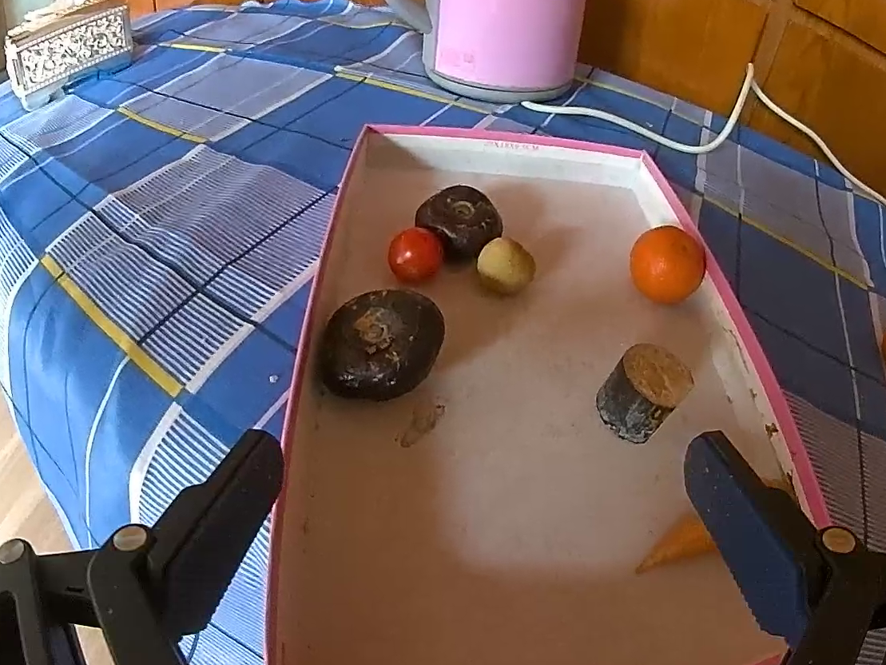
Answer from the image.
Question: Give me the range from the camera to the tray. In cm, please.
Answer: 13.8

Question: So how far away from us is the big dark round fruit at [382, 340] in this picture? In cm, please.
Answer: 17.5

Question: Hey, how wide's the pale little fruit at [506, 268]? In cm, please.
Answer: 2.6

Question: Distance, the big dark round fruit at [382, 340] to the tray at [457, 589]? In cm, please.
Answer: 9.2

